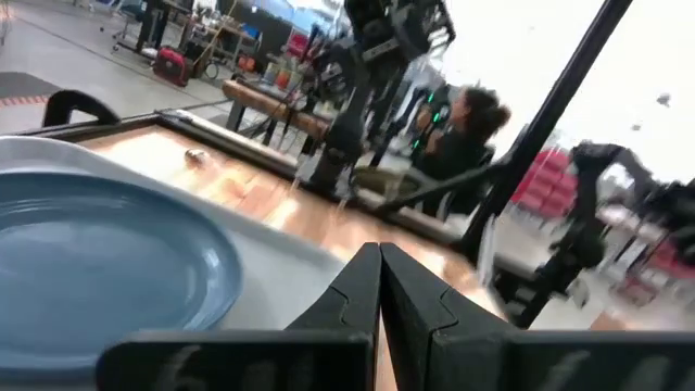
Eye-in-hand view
Using the camera on my hand, how far up or down is the plate @ x=122, y=266 from where I point?
a) 11.2 cm up
b) 11.2 cm down
b)
How far forward of the tool tip is the plate @ x=122, y=266, along the tool axis?
a) 4.4 cm
b) 8.9 cm
c) 18.0 cm
d) 2.2 cm
c)
left or right to line up w/ the plate @ x=122, y=266?
a) left
b) right
a)
